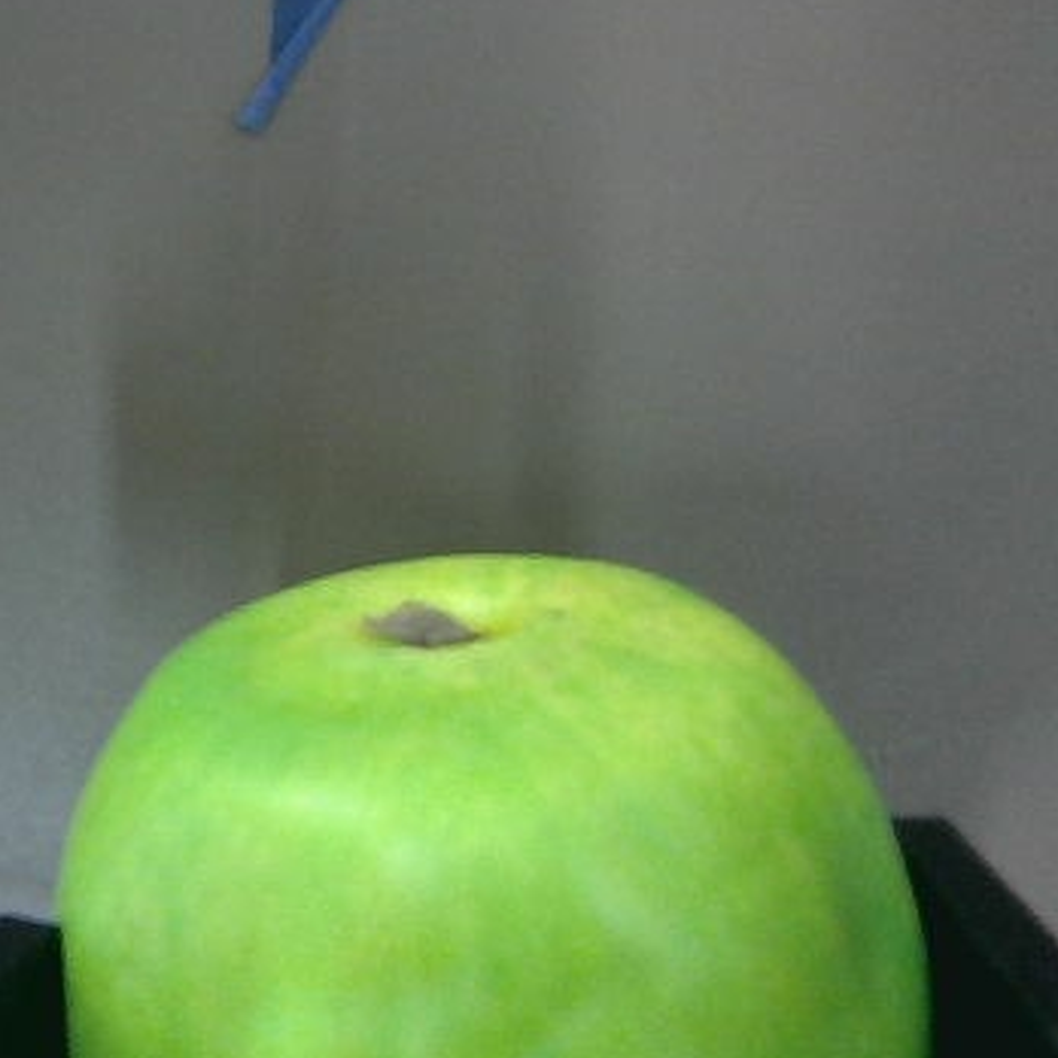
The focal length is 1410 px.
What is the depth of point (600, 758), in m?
0.125
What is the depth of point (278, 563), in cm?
17.4
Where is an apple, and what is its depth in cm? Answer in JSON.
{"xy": [487, 813], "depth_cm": 11.9}
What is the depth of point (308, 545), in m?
0.173
